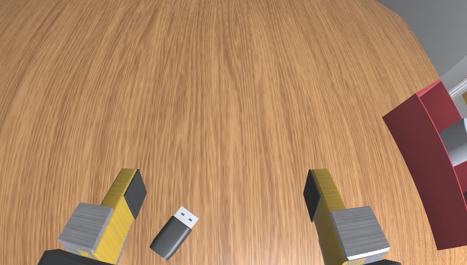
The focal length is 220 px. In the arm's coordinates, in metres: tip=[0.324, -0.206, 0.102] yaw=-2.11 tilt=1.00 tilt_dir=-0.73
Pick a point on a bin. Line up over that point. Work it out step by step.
Bin: at (433, 161)
Going straight down, the gripper lands at: (213, 193)
Offset right in the picture ≈ 0.249 m
Offset up in the picture ≈ 0.023 m
Picture right, in the arm's axes = (cos(yaw), sin(yaw)) = (cos(-2.11), sin(-2.11)) = (-0.513, -0.858)
Picture up, in the arm's axes = (-sin(yaw), cos(yaw)) = (0.858, -0.513)
Move = offset right × picture right + offset up × picture up = 0.249 × (-0.513, -0.858) + 0.023 × (0.858, -0.513) = (-0.108, -0.225) m
New position = tip + move = (0.324, -0.206) + (-0.108, -0.225) = (0.216, -0.431) m
Length of the move = √((-0.108)² + (-0.225)²) = 0.250 m
Already lined up (within 0.02 m)? 0.250 ≥ 0.02, so no
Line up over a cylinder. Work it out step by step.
Cylinder: at (456, 141)
Going straight down, the gripper lands at: (213, 193)
Offset right in the picture ≈ 0.307 m
Offset up in the picture ≈ 0.045 m
Picture right, in the arm's axes = (cos(yaw), sin(yaw)) = (cos(-2.11), sin(-2.11)) = (-0.513, -0.858)
Picture up, in the arm's axes = (-sin(yaw), cos(yaw)) = (0.858, -0.513)
Move = offset right × picture right + offset up × picture up = 0.307 × (-0.513, -0.858) + 0.045 × (0.858, -0.513) = (-0.119, -0.286) m
New position = tip + move = (0.324, -0.206) + (-0.119, -0.286) = (0.205, -0.492) m
Length of the move = √((-0.119)² + (-0.286)²) = 0.310 m
Already lined up (within 0.02 m)? 0.310 ≥ 0.02, so no
